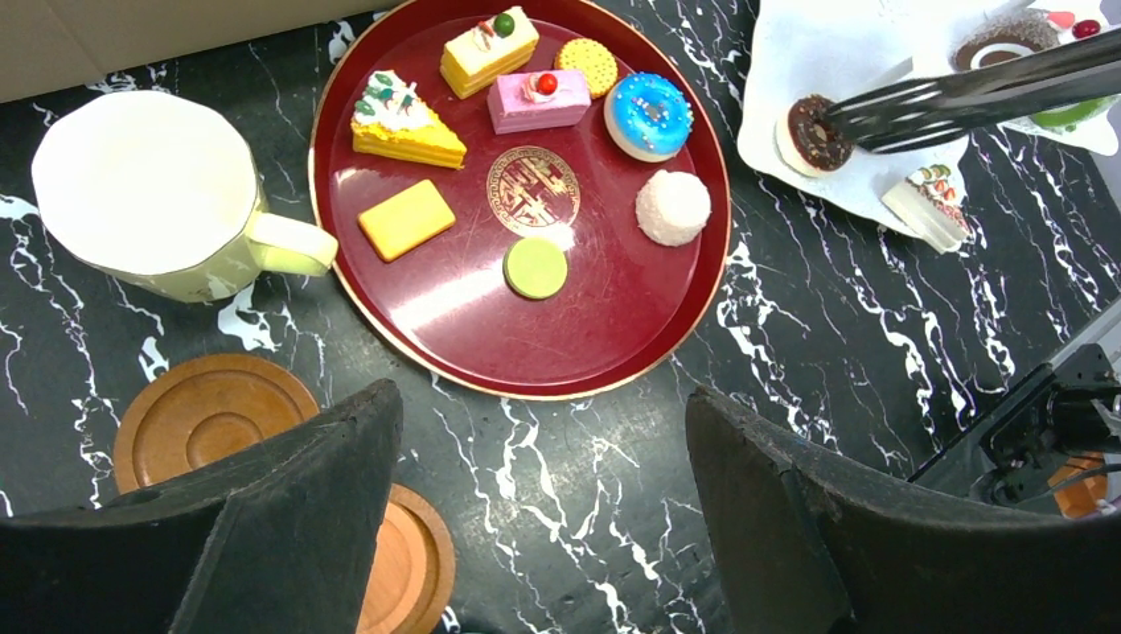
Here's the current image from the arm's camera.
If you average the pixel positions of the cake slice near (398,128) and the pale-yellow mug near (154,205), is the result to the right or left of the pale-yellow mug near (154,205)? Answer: right
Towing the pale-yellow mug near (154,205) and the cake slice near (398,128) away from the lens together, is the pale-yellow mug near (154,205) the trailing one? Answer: yes
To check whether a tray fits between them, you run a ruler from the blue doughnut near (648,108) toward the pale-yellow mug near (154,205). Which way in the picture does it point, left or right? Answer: left
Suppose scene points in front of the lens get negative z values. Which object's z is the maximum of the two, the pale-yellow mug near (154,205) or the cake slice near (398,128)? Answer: the pale-yellow mug
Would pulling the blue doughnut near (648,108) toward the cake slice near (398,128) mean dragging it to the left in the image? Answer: yes
